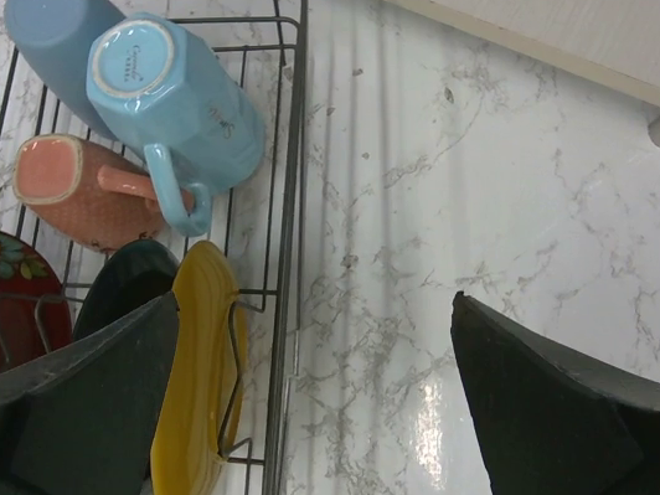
**If the gripper must move away from the light-blue cup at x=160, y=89, should it shift left or right in this view?**
right

**If the light-blue cup were slid right in the camera's view with the gripper held still, would the two get closer?**
yes

